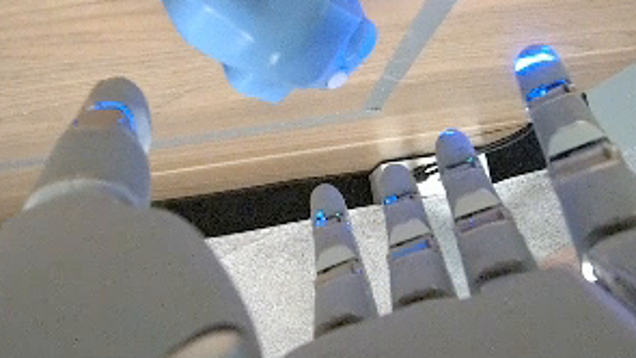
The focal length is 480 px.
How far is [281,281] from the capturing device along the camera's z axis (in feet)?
1.901

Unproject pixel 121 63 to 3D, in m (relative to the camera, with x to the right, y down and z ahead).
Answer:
(-0.103, -0.055, 0.244)

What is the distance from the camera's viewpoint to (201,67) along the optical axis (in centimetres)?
26.6

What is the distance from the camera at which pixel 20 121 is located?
11.49 inches

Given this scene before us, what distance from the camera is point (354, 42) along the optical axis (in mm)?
168

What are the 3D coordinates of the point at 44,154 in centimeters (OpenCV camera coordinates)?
(-21.1, -1.7, 35.5)

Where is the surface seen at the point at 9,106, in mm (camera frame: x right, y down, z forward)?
(-180, -39, 269)

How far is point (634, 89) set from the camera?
1.544 m

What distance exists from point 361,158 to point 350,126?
13.9 centimetres

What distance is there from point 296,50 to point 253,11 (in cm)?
1.6

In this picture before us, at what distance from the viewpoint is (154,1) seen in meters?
0.199

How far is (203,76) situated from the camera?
0.909 feet

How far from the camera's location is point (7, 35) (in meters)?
0.203

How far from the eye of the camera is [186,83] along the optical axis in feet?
0.924

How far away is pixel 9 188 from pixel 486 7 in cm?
42.3

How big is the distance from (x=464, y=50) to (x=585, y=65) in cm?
13.6
